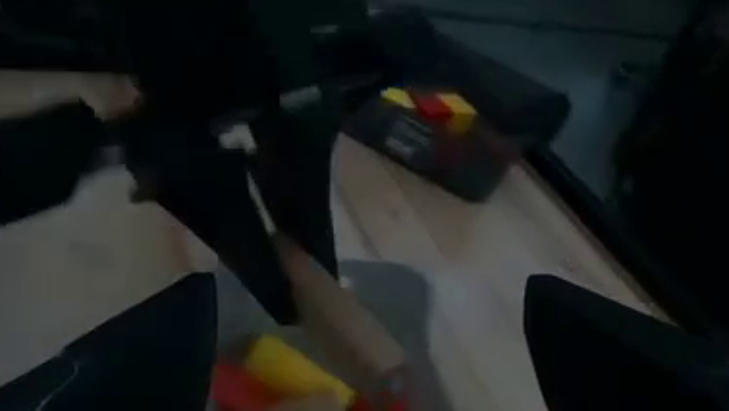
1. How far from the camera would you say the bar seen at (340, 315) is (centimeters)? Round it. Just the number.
20
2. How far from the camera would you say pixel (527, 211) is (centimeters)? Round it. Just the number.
61
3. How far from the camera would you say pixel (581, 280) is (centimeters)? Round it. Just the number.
56
